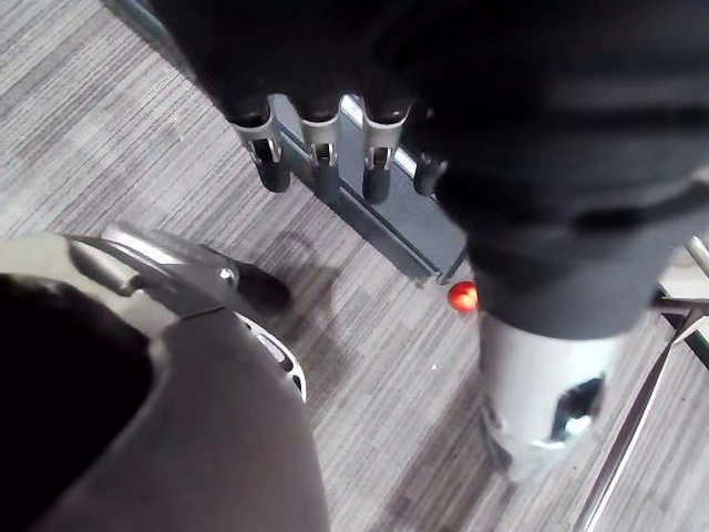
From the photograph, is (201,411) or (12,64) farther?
(12,64)

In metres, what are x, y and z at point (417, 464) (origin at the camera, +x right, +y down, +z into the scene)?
(0.098, 0.355, 0.631)

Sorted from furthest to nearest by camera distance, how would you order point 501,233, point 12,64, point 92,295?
point 12,64
point 92,295
point 501,233

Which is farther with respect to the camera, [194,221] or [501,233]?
[194,221]

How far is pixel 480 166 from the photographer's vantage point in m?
0.064

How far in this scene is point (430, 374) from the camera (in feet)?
2.084

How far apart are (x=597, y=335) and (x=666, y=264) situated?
0.021 m

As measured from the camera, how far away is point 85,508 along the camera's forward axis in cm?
9.1

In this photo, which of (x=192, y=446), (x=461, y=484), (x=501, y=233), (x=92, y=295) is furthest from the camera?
(x=461, y=484)

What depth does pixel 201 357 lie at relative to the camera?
158 millimetres

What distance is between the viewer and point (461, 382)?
65.3cm

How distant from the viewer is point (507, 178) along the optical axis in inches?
2.43

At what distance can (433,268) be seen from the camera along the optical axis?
51.3 cm

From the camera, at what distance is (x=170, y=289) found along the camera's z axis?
0.621ft

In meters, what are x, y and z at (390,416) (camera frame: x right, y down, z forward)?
(0.047, 0.258, 0.616)

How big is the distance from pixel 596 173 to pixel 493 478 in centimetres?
78.0

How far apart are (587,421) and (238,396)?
0.140 metres

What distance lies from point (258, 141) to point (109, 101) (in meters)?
0.540

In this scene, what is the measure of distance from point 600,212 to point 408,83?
42mm

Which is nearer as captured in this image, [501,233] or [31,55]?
[501,233]

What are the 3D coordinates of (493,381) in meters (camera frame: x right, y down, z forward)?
(0.039, 0.032, 0.102)

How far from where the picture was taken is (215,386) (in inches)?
5.97

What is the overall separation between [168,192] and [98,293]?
16.56 inches
